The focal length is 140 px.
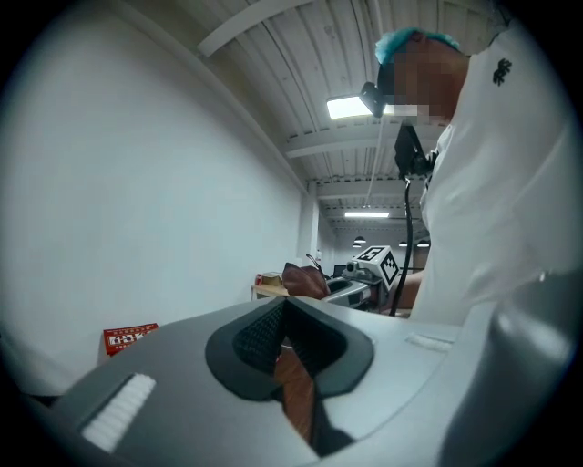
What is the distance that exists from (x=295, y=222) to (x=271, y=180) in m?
0.804

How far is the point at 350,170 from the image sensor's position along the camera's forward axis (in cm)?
235.6

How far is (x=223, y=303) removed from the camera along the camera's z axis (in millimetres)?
969

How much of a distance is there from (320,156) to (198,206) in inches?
80.73

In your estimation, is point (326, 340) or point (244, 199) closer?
point (326, 340)

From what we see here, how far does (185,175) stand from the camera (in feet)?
2.455

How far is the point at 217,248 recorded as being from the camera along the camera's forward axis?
0.967 m

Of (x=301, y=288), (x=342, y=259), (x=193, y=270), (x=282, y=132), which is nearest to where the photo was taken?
(x=301, y=288)

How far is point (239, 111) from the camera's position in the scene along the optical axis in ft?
3.472

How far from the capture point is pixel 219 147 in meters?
0.963

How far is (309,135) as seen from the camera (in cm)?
169.4

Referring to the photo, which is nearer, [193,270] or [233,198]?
[193,270]

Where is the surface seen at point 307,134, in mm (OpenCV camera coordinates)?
(219, -1393, 1706)

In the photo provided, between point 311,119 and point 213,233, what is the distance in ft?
5.960

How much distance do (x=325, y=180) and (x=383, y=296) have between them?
275.3 centimetres

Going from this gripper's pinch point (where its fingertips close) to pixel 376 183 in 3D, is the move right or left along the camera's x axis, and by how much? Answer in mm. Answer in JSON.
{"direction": "right", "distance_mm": 1656}

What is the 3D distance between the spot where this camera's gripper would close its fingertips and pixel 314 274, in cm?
13.4

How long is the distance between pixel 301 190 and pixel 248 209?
1364 mm

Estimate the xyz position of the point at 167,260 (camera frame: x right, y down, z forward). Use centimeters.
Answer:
(-74.5, 16.7, 64.6)

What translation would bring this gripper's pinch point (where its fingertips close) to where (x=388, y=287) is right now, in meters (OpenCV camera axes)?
(0.201, 0.067, 0.141)

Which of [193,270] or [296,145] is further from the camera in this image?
[296,145]

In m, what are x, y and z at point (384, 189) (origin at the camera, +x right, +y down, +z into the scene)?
(1.792, -0.836, 2.298)

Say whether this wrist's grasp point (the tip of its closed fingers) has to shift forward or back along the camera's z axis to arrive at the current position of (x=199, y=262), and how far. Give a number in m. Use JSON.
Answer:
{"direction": "forward", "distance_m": 0.721}

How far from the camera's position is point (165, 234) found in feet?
2.125

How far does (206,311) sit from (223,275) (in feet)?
0.986

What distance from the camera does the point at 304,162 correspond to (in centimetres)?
229.4

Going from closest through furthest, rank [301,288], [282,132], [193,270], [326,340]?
[326,340]
[301,288]
[193,270]
[282,132]
